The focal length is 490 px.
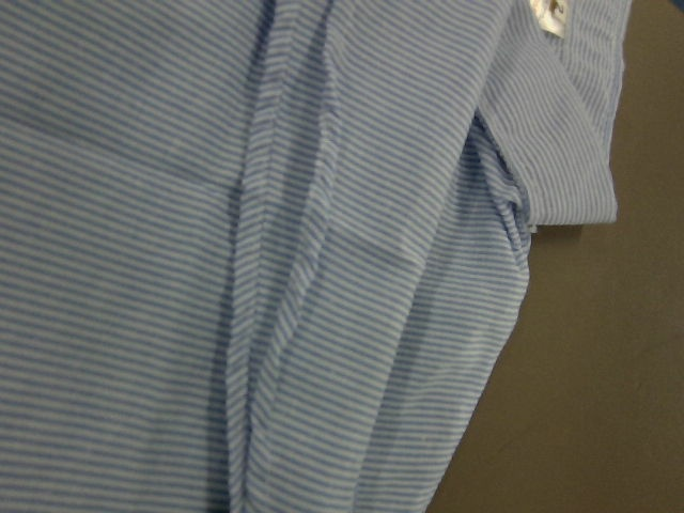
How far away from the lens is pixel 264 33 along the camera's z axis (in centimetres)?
14.8

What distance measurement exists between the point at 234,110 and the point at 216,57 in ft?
0.050

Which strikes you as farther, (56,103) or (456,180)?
(456,180)

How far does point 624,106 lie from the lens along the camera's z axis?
226 mm

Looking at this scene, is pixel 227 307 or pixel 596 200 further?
pixel 596 200

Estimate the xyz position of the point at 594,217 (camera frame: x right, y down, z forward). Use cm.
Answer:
(10.0, -1.5, 19.6)

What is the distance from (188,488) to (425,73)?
0.146 metres

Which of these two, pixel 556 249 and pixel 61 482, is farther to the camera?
pixel 556 249

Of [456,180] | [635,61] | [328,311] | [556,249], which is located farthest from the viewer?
[635,61]

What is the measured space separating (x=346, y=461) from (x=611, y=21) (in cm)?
21.7

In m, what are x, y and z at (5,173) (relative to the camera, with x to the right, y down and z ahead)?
(-0.081, -0.019, 0.118)

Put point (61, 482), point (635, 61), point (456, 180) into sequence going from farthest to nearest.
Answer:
1. point (635, 61)
2. point (456, 180)
3. point (61, 482)

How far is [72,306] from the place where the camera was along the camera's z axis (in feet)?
0.403

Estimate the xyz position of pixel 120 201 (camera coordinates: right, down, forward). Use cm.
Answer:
(-5.8, -1.4, 12.9)

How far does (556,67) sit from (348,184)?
0.364ft

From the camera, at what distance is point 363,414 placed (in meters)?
0.151

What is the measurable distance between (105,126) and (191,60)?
0.030m

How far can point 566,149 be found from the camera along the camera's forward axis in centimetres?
19.1

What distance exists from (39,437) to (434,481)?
0.390ft

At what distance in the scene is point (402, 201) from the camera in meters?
0.156

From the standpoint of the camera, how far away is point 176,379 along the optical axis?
13.3 cm

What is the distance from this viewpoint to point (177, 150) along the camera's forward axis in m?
0.136

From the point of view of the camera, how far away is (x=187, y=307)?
13.5 cm
